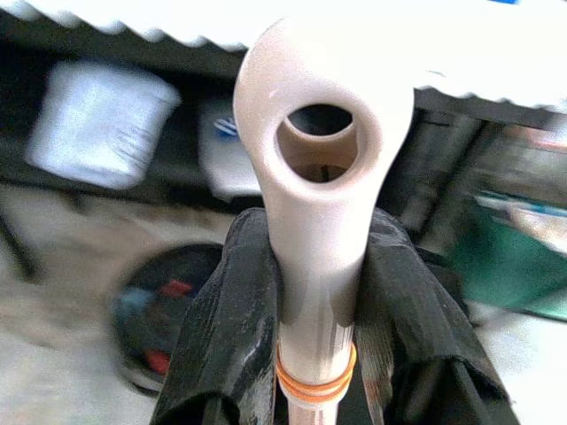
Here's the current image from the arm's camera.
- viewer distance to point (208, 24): 51.3 cm
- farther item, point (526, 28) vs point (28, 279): point (28, 279)
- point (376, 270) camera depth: 7.0 cm
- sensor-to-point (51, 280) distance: 95.6 cm
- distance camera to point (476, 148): 81.5 cm
